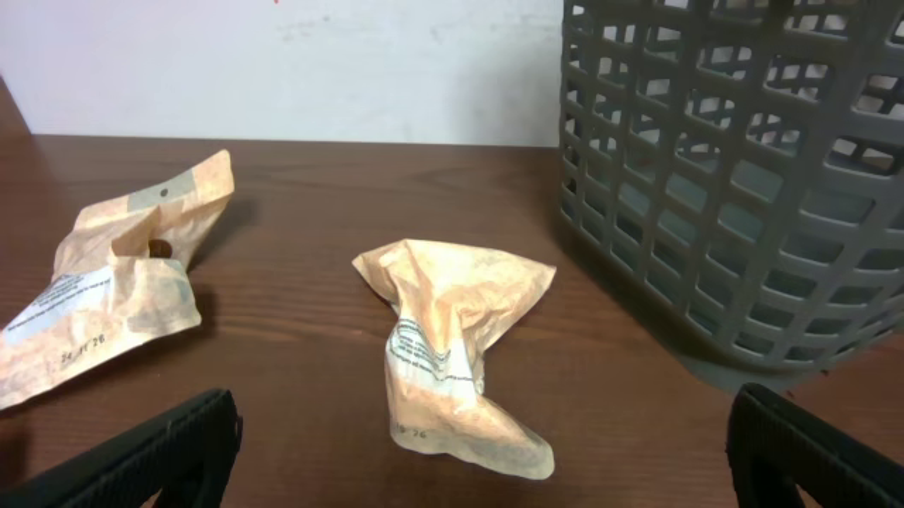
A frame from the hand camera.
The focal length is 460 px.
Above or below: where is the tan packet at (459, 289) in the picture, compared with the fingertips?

Above.

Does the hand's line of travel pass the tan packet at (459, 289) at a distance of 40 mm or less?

Nope.

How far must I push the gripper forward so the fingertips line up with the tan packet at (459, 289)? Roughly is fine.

0.19 m.

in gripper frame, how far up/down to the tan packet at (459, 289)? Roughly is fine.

0.08 m down.

